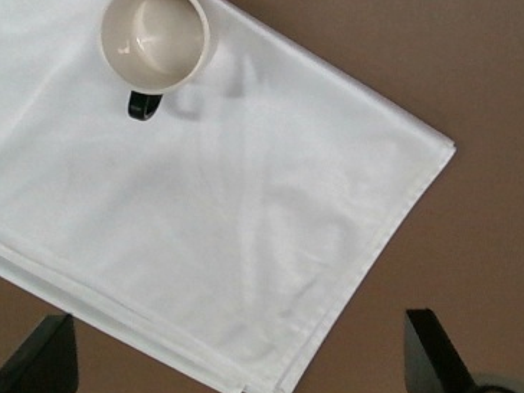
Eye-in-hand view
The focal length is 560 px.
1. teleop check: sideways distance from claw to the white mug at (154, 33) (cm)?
left 10.4
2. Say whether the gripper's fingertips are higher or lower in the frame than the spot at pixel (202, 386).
higher
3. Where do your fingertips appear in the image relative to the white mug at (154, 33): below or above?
below
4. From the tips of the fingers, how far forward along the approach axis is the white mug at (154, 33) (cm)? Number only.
38.6
